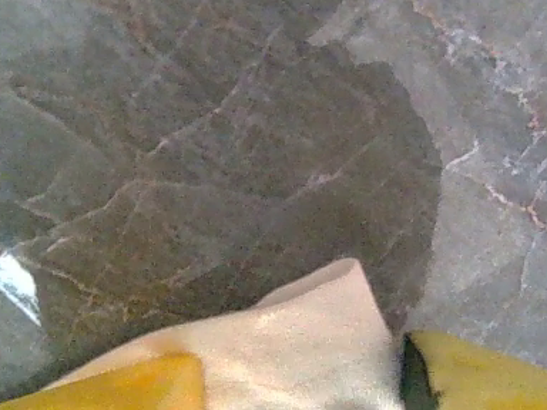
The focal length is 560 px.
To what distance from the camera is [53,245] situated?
0.270 ft

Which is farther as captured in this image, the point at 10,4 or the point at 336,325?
the point at 336,325

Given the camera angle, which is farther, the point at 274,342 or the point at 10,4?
the point at 274,342

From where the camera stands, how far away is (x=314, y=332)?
0.296 feet

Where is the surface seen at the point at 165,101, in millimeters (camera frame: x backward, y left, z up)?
(-74, 14, 14)

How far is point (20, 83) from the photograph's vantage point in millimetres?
71

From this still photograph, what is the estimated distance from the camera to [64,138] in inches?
2.95

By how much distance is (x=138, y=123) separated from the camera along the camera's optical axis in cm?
7.5

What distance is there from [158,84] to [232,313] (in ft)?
0.13

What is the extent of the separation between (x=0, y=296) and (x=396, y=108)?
0.211ft

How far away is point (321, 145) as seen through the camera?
0.08 m

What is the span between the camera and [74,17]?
2.65 inches

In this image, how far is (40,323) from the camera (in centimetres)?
8.9

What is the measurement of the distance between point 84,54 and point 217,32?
0.66 inches

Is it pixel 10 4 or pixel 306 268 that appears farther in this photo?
pixel 306 268

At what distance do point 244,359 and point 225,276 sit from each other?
14 millimetres

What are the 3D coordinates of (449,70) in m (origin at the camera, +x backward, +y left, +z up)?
(-0.077, -0.025, 0.019)

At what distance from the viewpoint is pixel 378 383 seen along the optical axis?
95mm

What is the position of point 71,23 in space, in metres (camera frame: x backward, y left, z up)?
(-0.068, 0.025, 0.022)

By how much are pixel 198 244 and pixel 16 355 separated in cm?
3.5

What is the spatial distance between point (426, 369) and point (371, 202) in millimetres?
25
